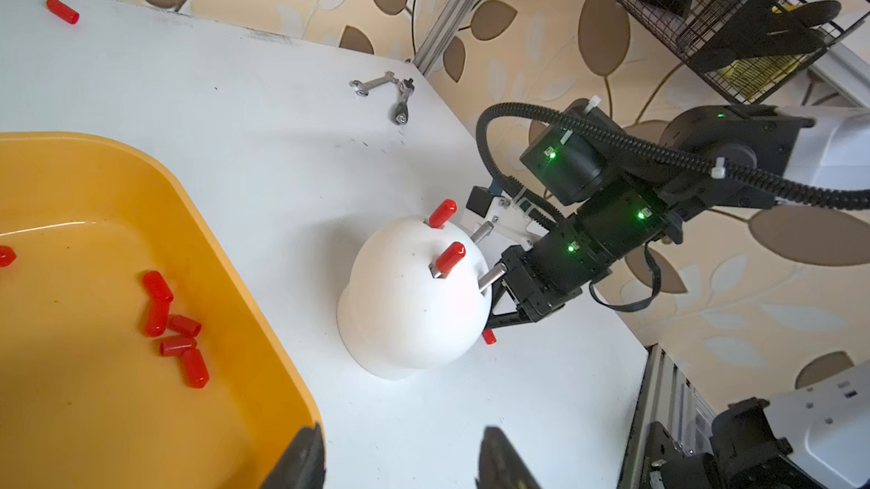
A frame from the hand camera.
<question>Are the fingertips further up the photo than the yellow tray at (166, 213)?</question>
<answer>No.</answer>
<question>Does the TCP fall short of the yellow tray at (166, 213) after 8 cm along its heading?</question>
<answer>Yes.</answer>
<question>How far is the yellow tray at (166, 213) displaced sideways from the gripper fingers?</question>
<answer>0.155 m left to line up with the yellow tray at (166, 213).</answer>
